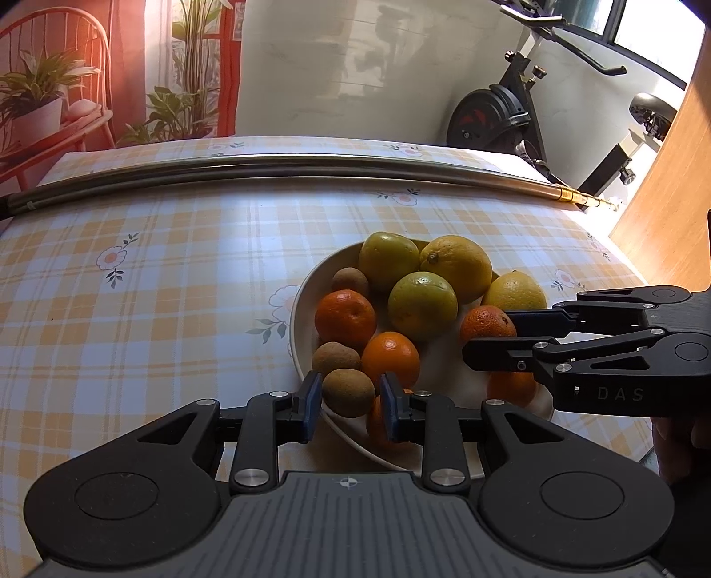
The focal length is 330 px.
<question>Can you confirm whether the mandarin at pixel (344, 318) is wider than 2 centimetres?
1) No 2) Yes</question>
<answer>2) Yes</answer>
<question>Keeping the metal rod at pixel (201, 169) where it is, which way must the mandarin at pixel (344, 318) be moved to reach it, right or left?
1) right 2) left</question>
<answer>2) left</answer>
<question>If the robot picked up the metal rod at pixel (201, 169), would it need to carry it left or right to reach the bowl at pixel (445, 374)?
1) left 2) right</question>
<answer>2) right</answer>
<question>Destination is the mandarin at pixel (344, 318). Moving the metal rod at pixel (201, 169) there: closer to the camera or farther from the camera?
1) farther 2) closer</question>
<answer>2) closer</answer>
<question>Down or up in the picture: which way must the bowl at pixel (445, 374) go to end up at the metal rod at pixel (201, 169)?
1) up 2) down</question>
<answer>1) up</answer>
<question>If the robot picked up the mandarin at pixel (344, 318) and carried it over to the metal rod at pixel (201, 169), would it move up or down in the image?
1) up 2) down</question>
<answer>1) up</answer>
